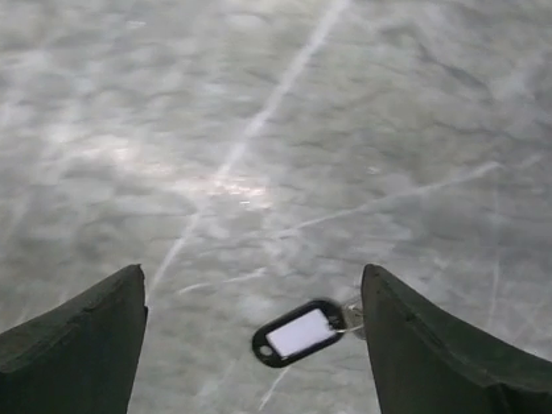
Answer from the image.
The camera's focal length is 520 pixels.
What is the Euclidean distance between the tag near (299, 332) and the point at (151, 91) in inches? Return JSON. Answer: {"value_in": 4.9}
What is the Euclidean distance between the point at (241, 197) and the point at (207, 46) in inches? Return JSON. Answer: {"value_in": 2.5}
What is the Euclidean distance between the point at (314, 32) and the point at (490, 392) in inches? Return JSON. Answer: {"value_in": 6.5}
